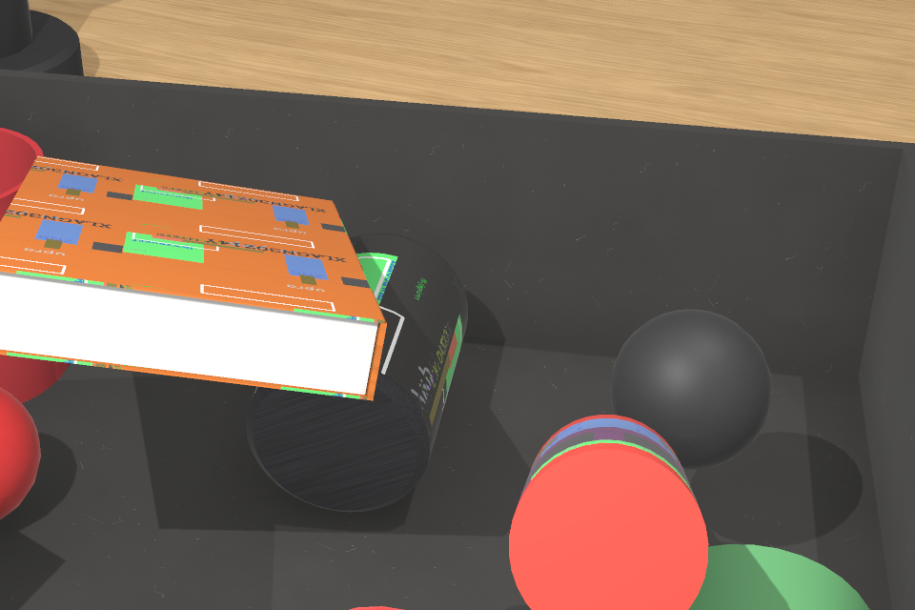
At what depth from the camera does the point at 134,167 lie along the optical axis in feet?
2.255

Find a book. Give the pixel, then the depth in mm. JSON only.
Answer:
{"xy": [186, 281], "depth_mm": 461}

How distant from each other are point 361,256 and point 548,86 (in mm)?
394

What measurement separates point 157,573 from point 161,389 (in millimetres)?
125

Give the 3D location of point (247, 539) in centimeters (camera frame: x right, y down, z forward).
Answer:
(-8.3, 9.3, 57.6)

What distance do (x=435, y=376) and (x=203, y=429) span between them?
118 mm

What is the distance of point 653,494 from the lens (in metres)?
0.375

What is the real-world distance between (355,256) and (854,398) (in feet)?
0.860

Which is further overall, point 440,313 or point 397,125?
point 397,125

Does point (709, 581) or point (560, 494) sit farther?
point (709, 581)

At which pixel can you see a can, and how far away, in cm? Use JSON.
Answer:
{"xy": [405, 406], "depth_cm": 55.7}

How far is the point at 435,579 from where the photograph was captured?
0.559m

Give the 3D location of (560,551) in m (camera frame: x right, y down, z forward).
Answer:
(0.027, 0.064, 0.377)

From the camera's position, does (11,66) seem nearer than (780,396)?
No

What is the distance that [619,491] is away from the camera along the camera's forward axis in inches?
14.79

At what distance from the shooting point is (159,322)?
0.450 metres

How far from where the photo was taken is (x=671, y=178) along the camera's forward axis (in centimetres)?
64.8

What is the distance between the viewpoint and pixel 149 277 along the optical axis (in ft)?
1.499

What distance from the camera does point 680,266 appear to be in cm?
67.0
